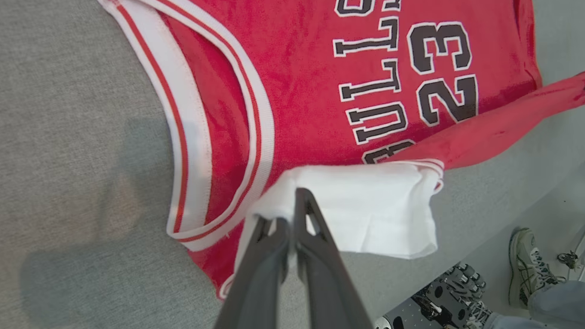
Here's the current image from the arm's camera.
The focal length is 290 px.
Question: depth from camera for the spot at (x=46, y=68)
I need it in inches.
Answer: 6.1 in

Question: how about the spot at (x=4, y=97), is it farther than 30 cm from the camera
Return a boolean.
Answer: False

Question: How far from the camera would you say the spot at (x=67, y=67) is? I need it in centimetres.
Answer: 15.8 cm

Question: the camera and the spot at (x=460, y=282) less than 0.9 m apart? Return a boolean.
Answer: True

